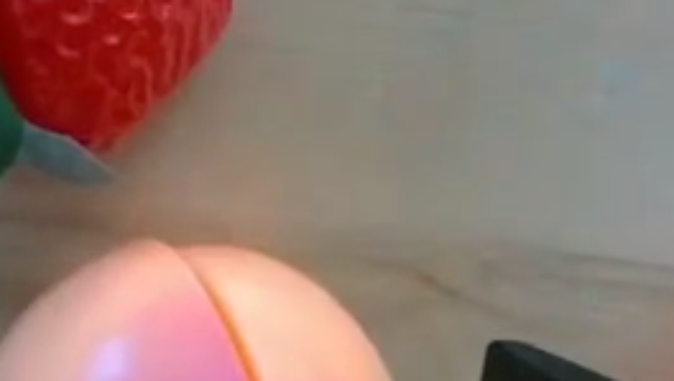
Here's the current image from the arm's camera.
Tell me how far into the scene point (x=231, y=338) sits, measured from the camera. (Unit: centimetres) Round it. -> 9 cm
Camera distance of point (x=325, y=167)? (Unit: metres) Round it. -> 0.12 m
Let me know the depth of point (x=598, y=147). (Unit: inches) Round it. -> 5 in
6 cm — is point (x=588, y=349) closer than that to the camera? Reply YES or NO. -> NO
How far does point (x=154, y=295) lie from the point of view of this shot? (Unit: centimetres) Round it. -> 9 cm
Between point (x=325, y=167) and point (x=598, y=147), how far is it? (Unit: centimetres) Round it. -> 4 cm
